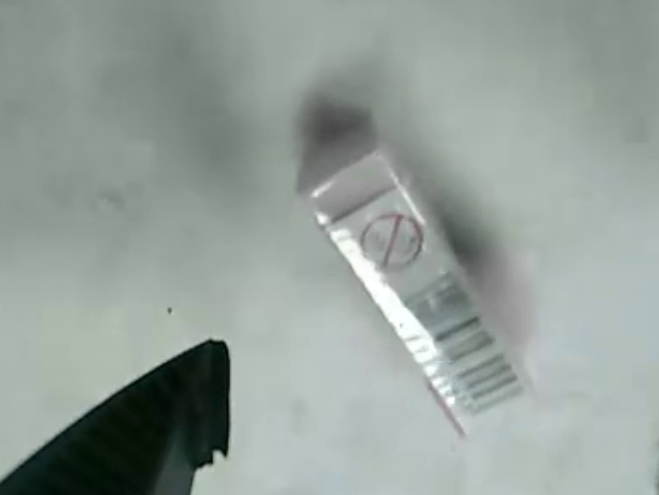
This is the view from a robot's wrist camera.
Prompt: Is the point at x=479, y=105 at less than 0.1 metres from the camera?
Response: Nope.

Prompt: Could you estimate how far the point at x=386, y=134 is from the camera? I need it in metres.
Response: 0.148 metres.

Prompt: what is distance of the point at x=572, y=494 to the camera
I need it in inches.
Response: 7.4 inches.

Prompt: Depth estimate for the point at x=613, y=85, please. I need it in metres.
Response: 0.144 metres.

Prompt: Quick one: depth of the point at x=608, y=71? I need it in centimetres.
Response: 14.3 centimetres.

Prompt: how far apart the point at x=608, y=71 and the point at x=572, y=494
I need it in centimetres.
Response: 10.1 centimetres.

